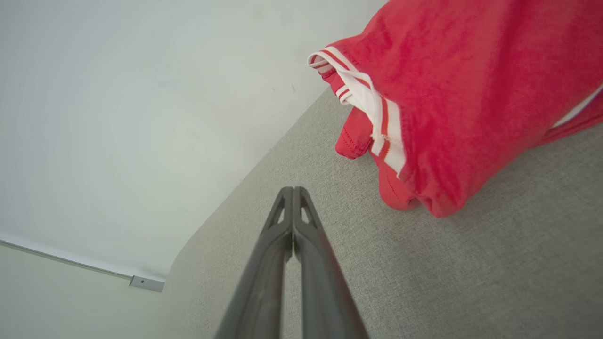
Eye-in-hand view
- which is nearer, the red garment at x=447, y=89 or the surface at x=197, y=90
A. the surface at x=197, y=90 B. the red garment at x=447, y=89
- B
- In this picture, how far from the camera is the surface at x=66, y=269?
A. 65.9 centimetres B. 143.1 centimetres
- A
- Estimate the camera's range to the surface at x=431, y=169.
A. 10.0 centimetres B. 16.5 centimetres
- A
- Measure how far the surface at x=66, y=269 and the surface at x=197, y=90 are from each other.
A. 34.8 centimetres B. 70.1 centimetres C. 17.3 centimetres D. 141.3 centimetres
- B
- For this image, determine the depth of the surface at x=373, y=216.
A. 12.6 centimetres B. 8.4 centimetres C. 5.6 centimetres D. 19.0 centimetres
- D
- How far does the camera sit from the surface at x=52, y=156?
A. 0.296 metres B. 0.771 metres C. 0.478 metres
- C
